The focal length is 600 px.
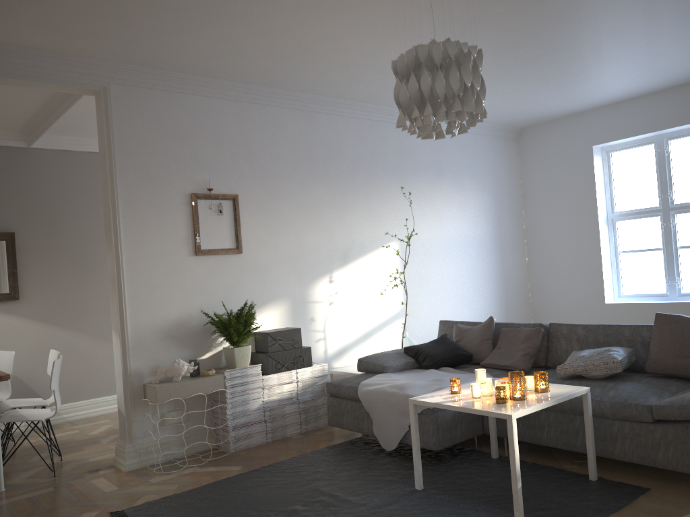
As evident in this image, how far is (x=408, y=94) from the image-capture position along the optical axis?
7.34ft

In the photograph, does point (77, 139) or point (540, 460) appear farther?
point (77, 139)

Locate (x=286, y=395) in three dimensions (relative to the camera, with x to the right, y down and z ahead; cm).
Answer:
(-46, 99, 462)

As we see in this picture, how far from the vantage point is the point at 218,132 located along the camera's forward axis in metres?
4.66

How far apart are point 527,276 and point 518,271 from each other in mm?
185

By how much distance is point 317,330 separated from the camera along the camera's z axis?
5.15 meters

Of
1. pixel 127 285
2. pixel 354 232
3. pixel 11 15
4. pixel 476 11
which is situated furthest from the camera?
pixel 354 232

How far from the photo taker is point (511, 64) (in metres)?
4.78

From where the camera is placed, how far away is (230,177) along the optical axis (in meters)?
4.71

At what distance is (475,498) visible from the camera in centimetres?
310

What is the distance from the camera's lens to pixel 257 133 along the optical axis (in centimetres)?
489

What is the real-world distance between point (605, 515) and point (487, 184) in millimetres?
4540

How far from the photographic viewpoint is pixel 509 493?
10.3ft

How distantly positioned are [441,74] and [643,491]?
2.34 metres

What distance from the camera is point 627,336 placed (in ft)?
13.1

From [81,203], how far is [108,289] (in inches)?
35.5

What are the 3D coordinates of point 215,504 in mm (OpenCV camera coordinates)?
(-712, 1306, 3295)

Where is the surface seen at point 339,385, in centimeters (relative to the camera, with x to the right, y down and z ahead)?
(-4, 86, 439)

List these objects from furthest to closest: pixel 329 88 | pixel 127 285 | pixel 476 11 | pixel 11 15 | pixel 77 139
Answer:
1. pixel 77 139
2. pixel 329 88
3. pixel 127 285
4. pixel 476 11
5. pixel 11 15

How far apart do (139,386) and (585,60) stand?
4234mm

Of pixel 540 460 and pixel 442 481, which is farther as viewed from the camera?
pixel 540 460

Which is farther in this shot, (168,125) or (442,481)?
(168,125)

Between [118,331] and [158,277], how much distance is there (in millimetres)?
463
